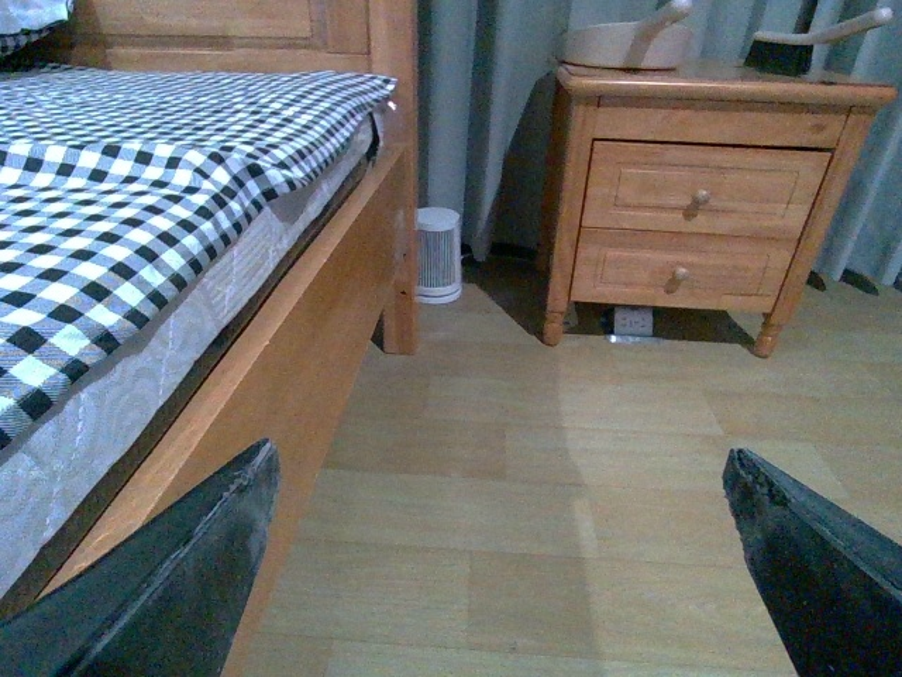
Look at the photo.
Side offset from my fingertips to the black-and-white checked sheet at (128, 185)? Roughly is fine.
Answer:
21 cm to the left.
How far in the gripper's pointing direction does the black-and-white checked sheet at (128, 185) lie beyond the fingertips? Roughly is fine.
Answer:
28 cm.
